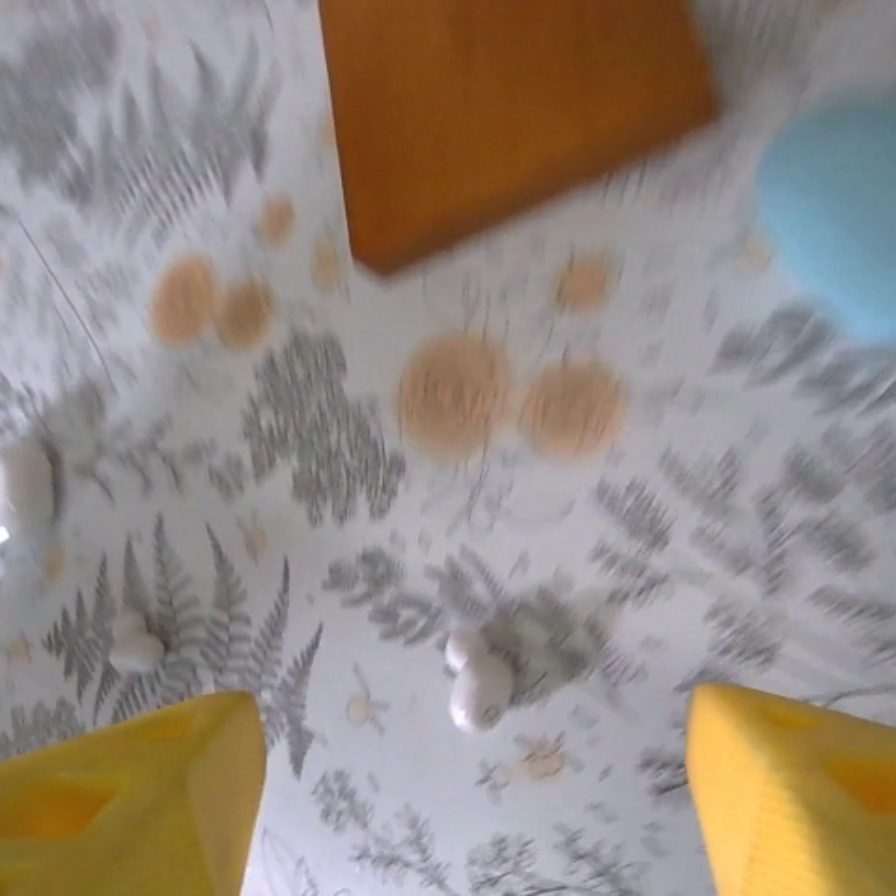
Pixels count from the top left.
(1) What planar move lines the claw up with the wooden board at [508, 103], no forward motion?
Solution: right: 0.013m; up: 0.073m
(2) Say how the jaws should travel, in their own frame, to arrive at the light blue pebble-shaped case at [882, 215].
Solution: right: 0.089m; up: 0.051m; forward: 0.091m
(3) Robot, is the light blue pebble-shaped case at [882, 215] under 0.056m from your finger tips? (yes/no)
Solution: no
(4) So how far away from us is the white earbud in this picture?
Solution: 0.197m
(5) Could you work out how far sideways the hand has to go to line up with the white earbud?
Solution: right: 0.002m
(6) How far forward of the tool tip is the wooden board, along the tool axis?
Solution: 0.176m
